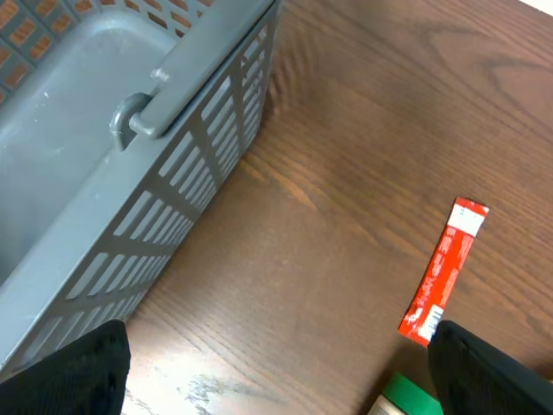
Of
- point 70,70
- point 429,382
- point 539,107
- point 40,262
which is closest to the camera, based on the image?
point 40,262

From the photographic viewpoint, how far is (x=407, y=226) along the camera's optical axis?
397mm

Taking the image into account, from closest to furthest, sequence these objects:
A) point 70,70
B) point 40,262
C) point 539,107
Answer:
point 40,262
point 70,70
point 539,107

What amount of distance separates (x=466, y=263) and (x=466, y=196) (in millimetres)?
72

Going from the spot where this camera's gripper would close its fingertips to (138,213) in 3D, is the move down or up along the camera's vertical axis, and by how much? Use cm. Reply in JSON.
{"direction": "up", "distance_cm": 3.1}

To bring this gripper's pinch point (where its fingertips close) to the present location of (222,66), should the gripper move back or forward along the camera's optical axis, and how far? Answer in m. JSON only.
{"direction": "forward", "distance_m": 0.037}

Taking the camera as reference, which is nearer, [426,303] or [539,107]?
[426,303]

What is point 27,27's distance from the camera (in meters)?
0.352

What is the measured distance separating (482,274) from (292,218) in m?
0.207

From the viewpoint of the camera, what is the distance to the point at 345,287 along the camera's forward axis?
1.261ft

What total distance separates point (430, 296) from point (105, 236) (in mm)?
338

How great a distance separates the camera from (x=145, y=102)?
124 mm

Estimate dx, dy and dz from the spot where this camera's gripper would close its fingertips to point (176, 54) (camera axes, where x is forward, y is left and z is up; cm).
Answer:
(3.0, 3.3, 8.5)

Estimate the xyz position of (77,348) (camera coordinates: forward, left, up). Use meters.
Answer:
(0.075, 0.040, -0.028)

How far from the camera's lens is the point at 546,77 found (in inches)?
16.99

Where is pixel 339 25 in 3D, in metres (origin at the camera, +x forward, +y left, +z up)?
(0.443, -0.075, 0.216)

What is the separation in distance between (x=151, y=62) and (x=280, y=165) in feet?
0.575

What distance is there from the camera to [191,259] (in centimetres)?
38.9

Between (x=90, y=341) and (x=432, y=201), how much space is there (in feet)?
1.268

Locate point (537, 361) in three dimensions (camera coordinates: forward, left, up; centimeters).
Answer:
(37.0, -26.2, -15.5)

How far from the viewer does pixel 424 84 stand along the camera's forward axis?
0.429 meters

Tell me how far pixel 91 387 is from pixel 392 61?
17.64 inches

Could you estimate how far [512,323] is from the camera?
1.237 ft

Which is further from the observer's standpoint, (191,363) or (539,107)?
(539,107)

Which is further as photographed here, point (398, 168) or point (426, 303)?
point (398, 168)

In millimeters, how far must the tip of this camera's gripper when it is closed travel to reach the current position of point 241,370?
303

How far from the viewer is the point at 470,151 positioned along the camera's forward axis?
41.3 cm
